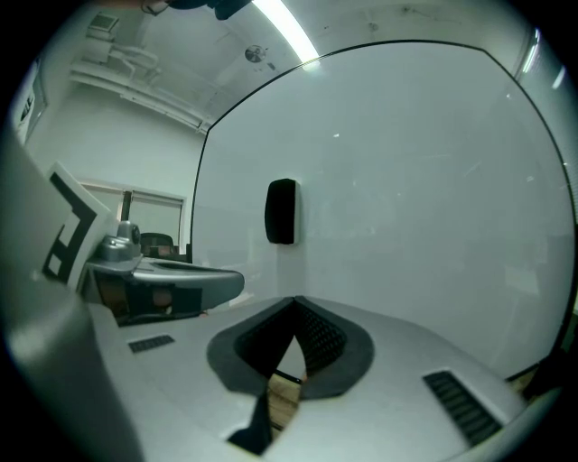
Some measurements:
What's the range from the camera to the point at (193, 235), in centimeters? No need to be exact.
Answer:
47 cm
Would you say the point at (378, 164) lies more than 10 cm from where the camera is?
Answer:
Yes
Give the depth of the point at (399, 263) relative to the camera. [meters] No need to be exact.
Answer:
0.15 m
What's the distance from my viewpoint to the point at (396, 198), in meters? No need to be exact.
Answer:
0.16 m
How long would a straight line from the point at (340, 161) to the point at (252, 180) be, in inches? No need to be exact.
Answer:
8 in
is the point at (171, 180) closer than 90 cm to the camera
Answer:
No
